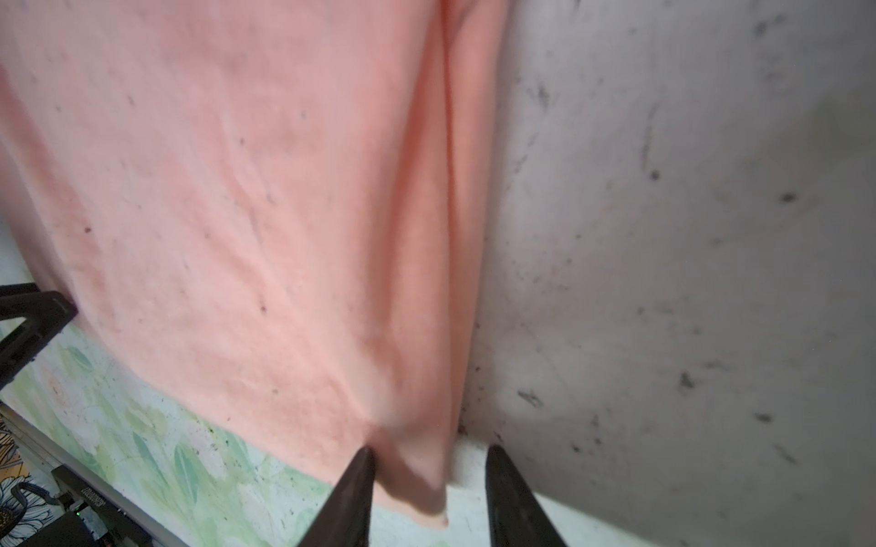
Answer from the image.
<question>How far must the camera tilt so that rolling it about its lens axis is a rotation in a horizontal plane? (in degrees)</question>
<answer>around 28°</answer>
